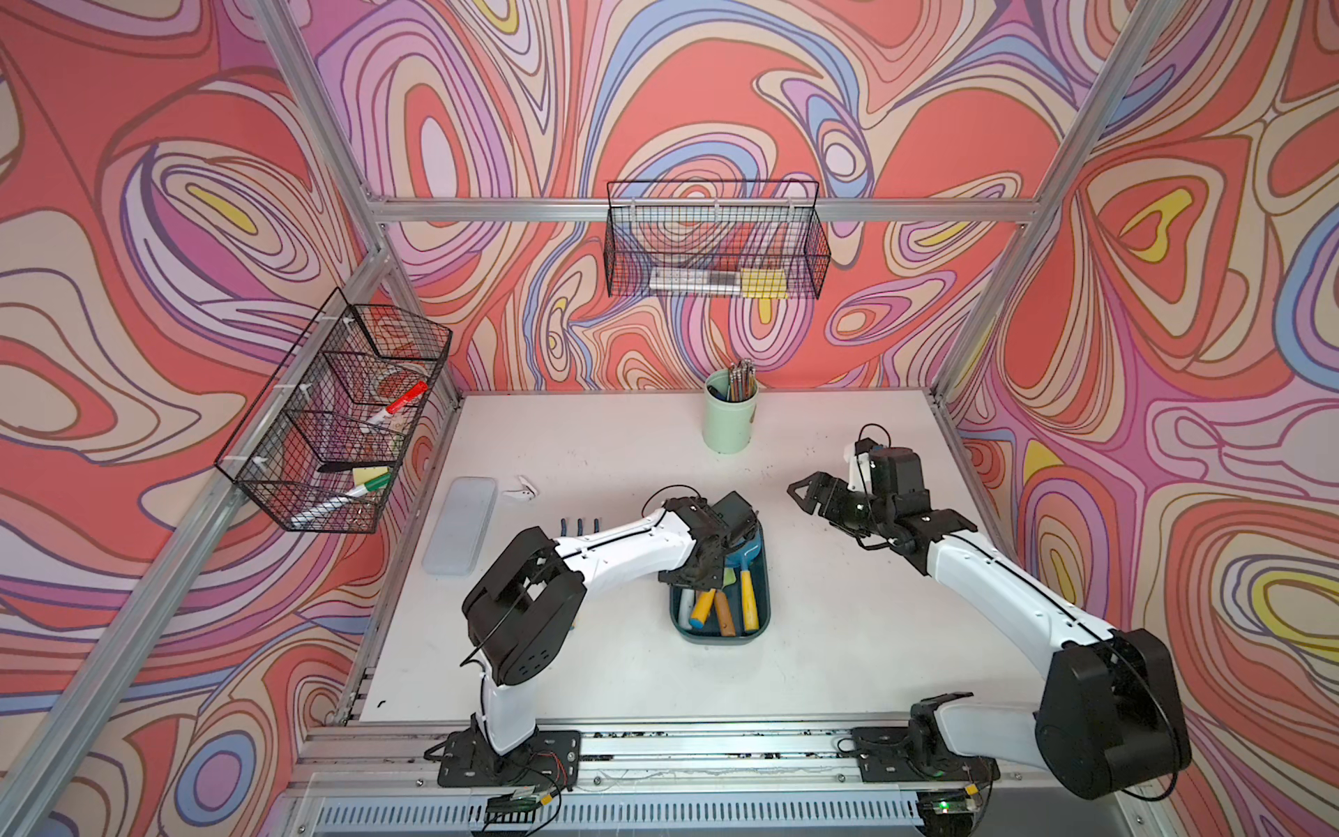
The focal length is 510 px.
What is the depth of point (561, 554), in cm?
50.3
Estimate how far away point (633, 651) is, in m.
0.851
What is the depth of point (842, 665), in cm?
84.2
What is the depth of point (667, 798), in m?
0.727
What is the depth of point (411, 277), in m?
1.024
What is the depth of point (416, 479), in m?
1.114
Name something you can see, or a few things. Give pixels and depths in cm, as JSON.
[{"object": "black wire side basket", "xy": [316, 452], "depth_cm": 74.8}, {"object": "mint green pen cup", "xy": [730, 395], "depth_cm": 106.3}, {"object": "yellow item in basket", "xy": [768, 282], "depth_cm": 93.6}, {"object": "pens in cup", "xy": [740, 381], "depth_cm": 102.5}, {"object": "green circuit board", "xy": [519, 805], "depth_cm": 71.5}, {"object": "aluminium front rail", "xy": [722, 781], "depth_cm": 73.6}]
